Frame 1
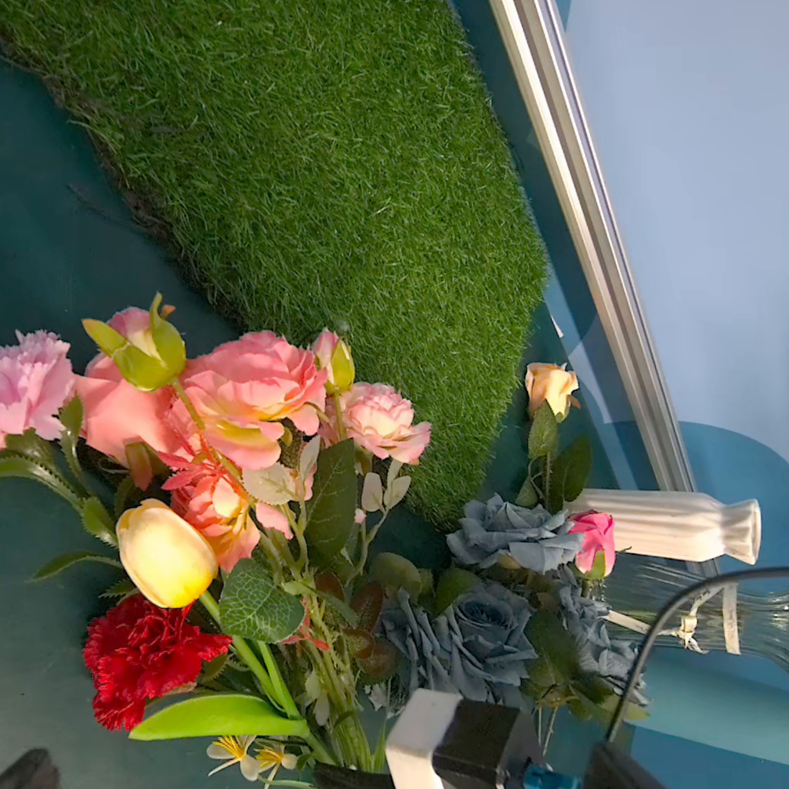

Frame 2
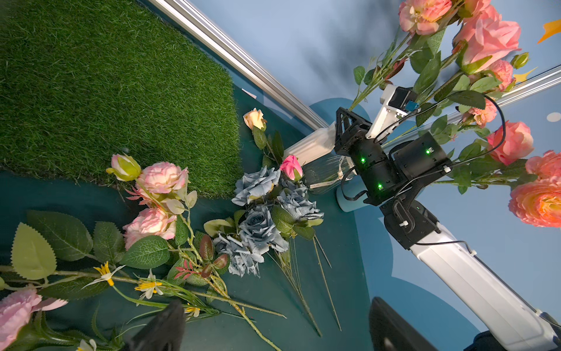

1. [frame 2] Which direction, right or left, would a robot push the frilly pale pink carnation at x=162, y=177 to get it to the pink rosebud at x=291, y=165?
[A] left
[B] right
[B]
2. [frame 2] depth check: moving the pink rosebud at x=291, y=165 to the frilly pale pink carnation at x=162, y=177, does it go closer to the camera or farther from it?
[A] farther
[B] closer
[B]
